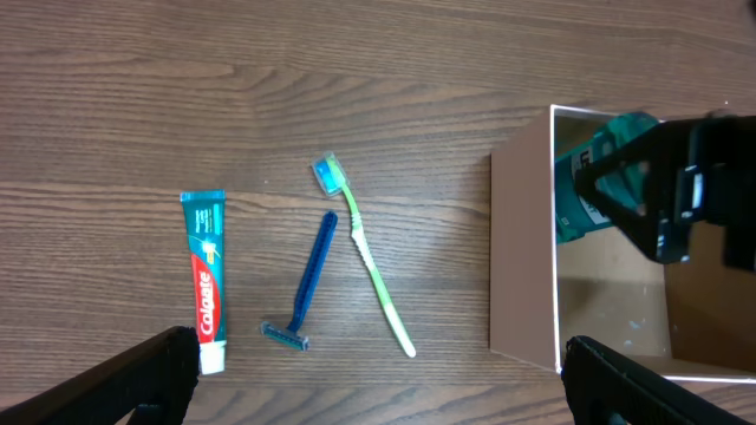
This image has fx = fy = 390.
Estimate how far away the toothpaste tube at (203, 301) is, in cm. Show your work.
Actual size ≈ 14.4 cm
Edge pixels: (203, 191), (204, 373)
Size in pixels = √((204 − 203)² + (373 − 191)²) = 182 px
Distance from the camera = focal length × actual size / size in pixels = 390 × 14.4 / 182 = 30.9 cm
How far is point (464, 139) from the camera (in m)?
0.38
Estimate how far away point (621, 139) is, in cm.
24.8
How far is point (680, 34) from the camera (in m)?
0.44
